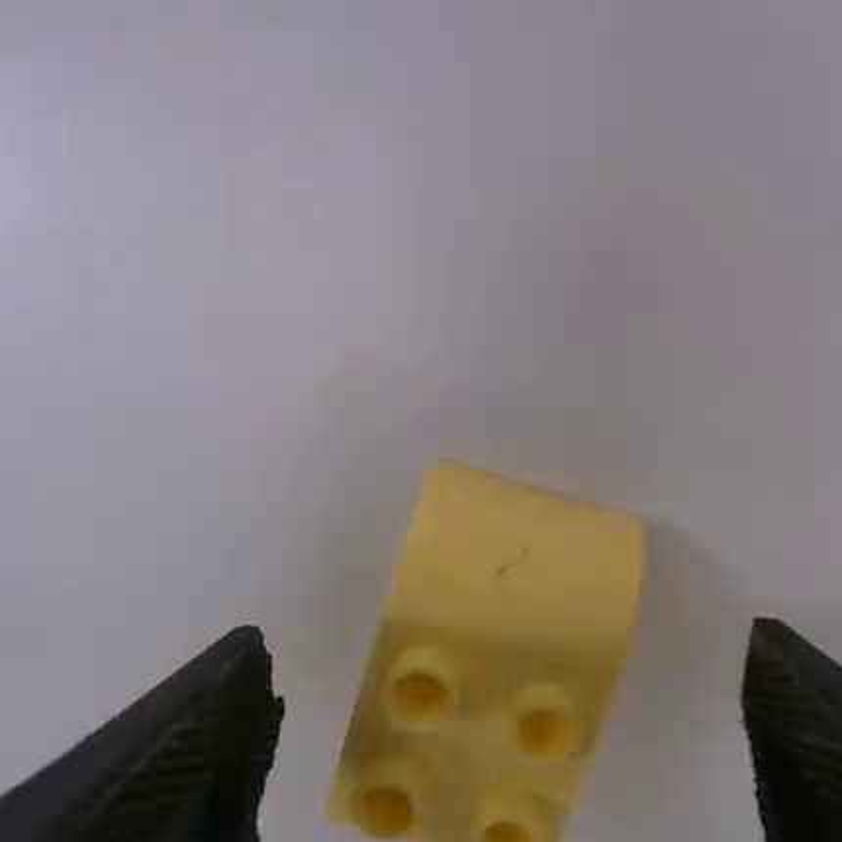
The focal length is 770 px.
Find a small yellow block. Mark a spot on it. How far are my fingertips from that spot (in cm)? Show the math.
Where the fingertips would meet: pixel (509, 666), depth ≈ 9.5 cm
Small yellow block: pixel (504, 635), depth ≈ 9.2 cm
Forward = object depth - fingertip depth = 9.2 - 9.5 = -0.3 cm
Right of the fingertips ≈ -0.1 cm
Down from the fingertips ≈ -0.5 cm
Straight-line distance = √(forward² + right² + down²) = √((-0.3)² + (-0.1)² + (-0.5)²) = 0.6 cm
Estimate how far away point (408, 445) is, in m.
0.113
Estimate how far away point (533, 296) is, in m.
0.109
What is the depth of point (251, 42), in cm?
10.5
